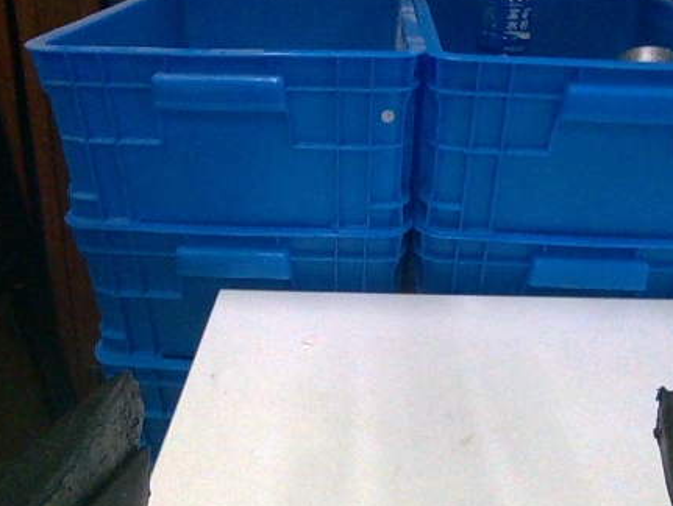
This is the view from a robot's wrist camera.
Estimate the real-world distance between the stacked deep-blue ribbed crates near (417, 147) and the point at (434, 208).
Answer: 56 mm.
Depth estimate for the stacked deep-blue ribbed crates near (417, 147), please.
Answer: 554 mm.
Work out how far the point at (239, 175) is from the camera's viewpoint.
Answer: 534 mm.
i need the depth for the point at (417, 8)
Answer: 664 mm.
Could you estimate how far the point at (484, 438) is from the camera?
Answer: 423 mm.
